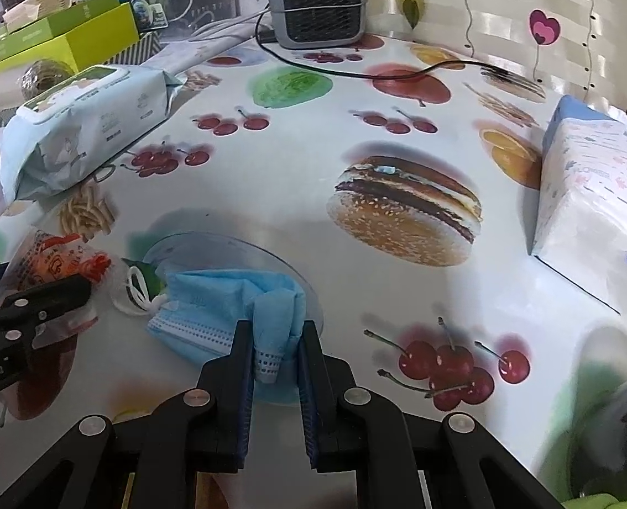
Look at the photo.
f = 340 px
What is the depth separation between the bag at [63, 263] and the table at [251, 185], the farther of the two, in cm? 7.0 centimetres.
Find the depth of the blue mask at [218, 304]. Answer in cm. 13.0 centimetres.
Between the table at [251, 185] and the spot at pixel [525, 44], what's the distance, in cm? 42.3 centimetres.
